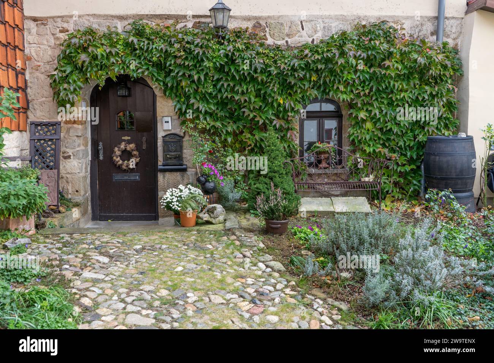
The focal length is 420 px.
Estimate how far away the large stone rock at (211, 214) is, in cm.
560.4
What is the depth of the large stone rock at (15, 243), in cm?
429.7
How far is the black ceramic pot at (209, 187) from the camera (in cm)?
609.8
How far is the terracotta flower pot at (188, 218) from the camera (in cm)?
550.4
